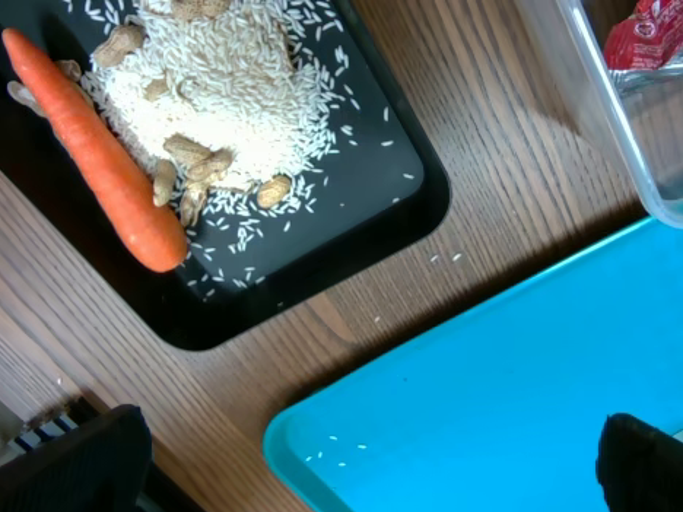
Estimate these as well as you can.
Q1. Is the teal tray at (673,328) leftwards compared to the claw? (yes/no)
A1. No

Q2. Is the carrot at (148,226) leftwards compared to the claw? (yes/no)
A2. Yes

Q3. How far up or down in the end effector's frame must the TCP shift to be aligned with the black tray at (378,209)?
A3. Down: 2 cm

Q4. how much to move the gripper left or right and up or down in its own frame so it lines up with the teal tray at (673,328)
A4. Right: 20 cm, down: 10 cm

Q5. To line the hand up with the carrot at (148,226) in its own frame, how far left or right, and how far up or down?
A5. Left: 12 cm, down: 2 cm

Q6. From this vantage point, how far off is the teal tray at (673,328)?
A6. About 31 cm

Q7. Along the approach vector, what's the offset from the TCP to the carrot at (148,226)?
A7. About 17 cm

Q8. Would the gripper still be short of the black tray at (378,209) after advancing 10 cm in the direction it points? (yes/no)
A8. Yes

